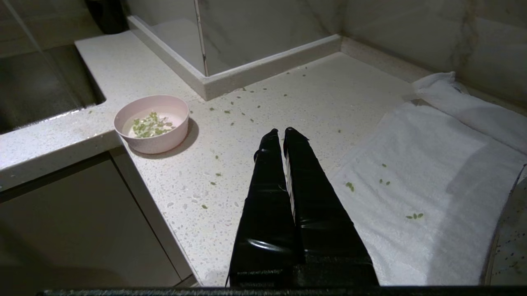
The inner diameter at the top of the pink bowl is 0.114 metres.
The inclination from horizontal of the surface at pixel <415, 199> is 4°.
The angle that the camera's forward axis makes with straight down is 45°.
